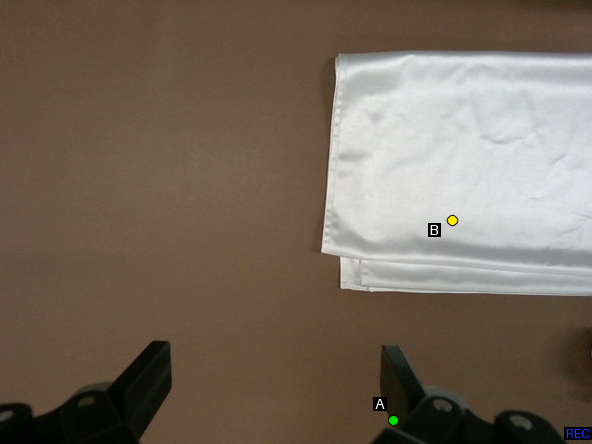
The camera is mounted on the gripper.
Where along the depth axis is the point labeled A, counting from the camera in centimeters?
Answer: 12.6 cm
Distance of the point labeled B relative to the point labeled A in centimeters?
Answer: 47.4 cm
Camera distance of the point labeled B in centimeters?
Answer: 54.8 cm
